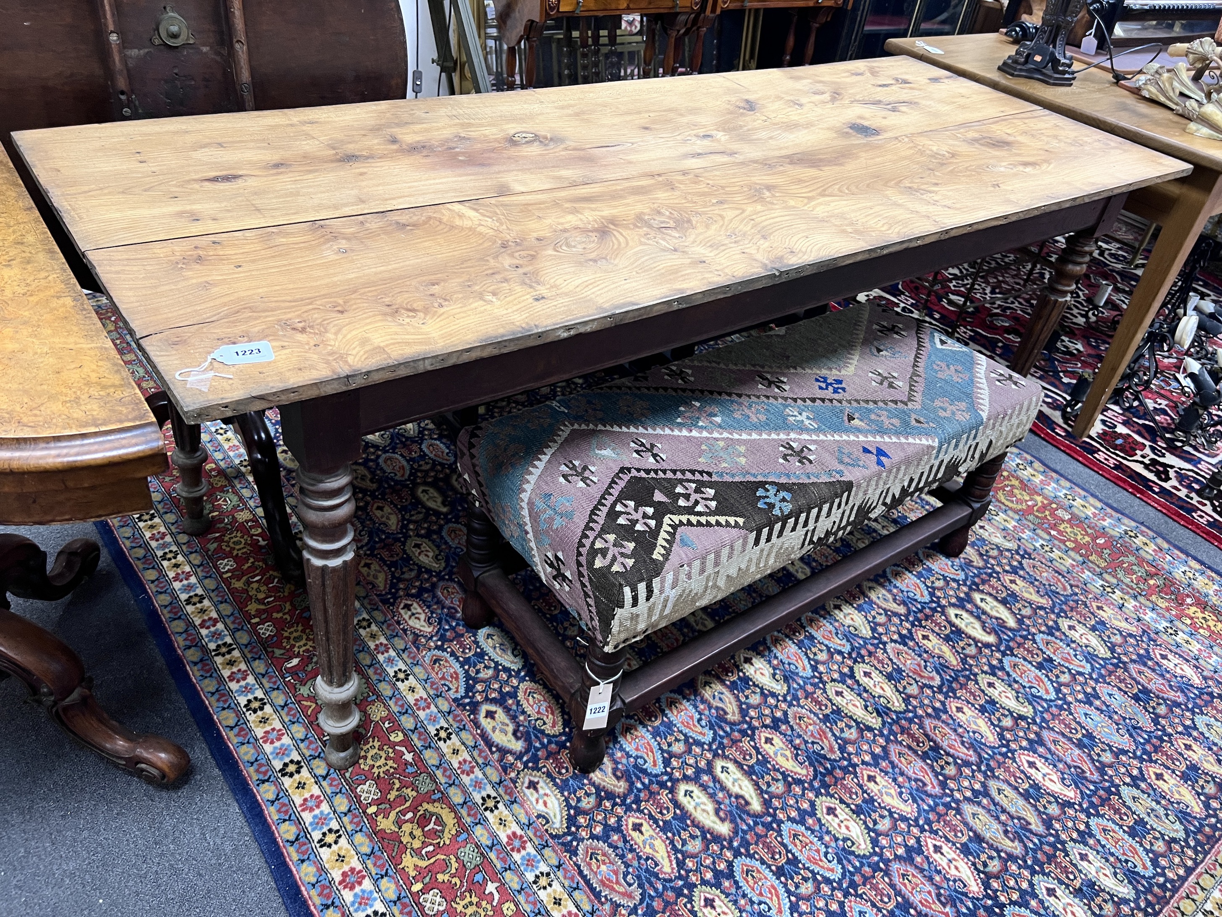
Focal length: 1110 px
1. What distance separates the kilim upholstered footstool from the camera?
Approximately 6.1 ft.
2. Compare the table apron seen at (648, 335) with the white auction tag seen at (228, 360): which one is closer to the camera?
The white auction tag.
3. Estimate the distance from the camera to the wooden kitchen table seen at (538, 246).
Approximately 5.6 ft.
